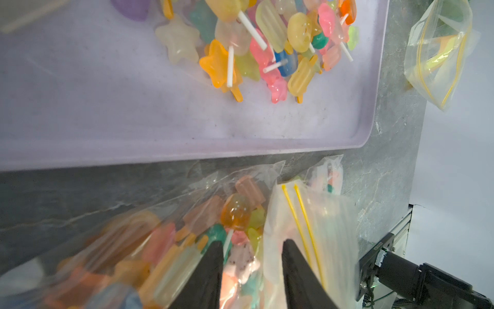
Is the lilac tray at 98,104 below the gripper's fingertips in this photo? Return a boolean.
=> false
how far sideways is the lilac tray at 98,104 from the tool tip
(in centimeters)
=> 6.5cm to the left
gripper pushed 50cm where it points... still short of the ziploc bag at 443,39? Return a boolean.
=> false
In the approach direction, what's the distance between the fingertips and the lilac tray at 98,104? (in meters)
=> 0.013m
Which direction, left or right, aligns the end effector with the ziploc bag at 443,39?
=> right
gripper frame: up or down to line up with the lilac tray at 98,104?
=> up
